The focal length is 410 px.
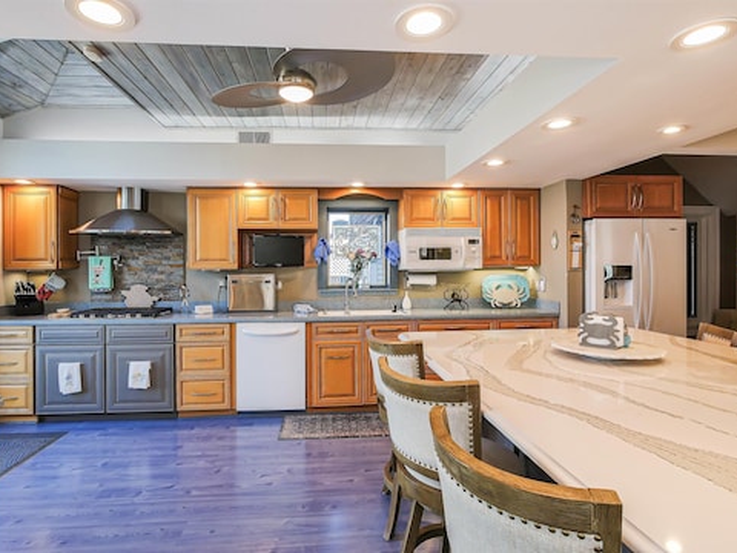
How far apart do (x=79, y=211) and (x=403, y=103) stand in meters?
3.40

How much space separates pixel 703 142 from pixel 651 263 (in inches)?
45.6

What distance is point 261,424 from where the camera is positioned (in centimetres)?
348

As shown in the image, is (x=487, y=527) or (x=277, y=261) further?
(x=277, y=261)

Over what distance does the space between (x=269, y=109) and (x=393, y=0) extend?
261cm

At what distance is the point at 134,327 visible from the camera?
11.6 feet

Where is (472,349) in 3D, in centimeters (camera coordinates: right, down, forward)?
(55, 39, 220)

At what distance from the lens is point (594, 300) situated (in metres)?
3.84

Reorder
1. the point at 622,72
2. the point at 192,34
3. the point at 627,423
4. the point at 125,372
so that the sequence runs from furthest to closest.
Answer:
the point at 125,372 → the point at 622,72 → the point at 192,34 → the point at 627,423

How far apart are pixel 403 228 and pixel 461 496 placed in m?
3.50

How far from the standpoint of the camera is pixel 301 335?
3.71 meters

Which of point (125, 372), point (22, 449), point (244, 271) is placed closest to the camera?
point (22, 449)

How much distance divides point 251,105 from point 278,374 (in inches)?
89.3

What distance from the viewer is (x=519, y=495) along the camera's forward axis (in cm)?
68

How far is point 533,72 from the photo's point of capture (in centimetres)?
231

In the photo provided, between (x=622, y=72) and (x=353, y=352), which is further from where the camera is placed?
(x=353, y=352)

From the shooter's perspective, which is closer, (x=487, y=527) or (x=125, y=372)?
(x=487, y=527)

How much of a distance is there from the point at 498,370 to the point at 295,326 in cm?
228

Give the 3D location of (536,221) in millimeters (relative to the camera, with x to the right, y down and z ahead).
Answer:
(1729, -563, 4321)

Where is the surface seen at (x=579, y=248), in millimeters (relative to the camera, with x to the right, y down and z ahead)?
(1956, -264, 3905)

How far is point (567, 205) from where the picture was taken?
12.8 ft

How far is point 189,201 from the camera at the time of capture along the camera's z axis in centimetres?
390

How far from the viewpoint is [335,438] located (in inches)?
126
